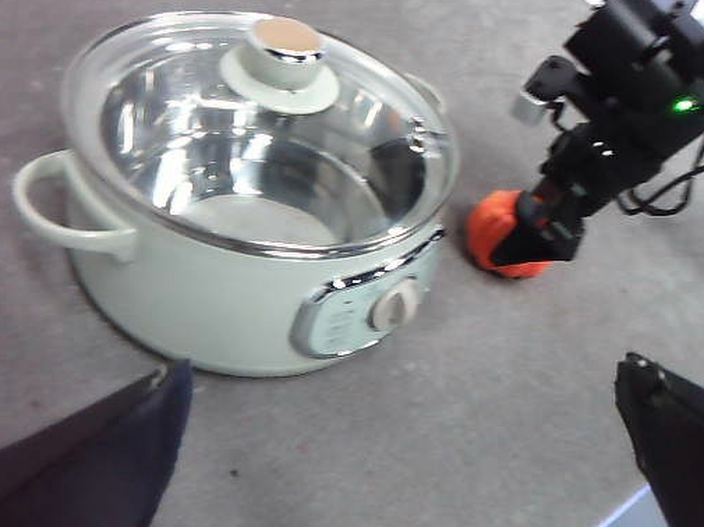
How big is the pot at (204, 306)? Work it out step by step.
Actual size: about 24.4 cm
Opposite edges: (59, 106), (430, 282)
Size in the image = sqrt((430 - 59)^2 + (282 - 106)^2) = 411 px
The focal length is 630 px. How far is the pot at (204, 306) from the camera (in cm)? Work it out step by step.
Distance = focal length * actual size / size in the image = 630 * 24.4 / 411 = 37.4 cm
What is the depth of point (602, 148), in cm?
46.1
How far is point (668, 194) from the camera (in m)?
0.738
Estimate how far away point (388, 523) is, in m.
0.395
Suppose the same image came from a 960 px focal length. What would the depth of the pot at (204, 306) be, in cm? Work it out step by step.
Distance = focal length * actual size / size in the image = 960 * 24.4 / 411 = 57.0 cm
